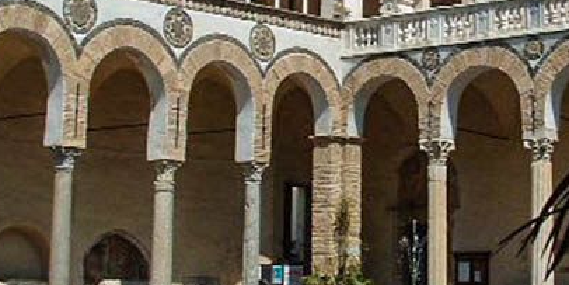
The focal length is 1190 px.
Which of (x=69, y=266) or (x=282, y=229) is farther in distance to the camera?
(x=282, y=229)

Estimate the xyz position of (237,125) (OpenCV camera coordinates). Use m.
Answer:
(-0.91, -0.33, 23.27)

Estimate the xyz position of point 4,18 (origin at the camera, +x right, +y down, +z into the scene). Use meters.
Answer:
(-4.54, -2.01, 19.85)

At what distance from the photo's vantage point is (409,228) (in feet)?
88.6

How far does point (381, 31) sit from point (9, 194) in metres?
7.97

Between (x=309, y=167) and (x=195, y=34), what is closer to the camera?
(x=195, y=34)

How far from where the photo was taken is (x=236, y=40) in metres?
22.9

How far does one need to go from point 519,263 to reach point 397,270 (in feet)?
10.5

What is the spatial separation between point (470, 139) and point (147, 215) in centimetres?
724

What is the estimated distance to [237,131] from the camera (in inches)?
916

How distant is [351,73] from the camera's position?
79.4 feet

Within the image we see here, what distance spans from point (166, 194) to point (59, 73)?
3.10 m

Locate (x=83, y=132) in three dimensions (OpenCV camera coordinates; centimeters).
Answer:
(-345, -17, 2085)

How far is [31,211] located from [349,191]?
20.5ft

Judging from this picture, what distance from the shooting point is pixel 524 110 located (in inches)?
847

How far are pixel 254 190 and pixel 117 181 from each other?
328 centimetres

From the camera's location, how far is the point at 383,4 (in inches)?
954

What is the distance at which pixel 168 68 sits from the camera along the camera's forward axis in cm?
2190

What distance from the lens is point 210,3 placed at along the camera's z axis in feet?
74.2

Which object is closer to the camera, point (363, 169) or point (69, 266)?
point (69, 266)

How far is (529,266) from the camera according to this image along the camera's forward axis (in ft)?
79.1
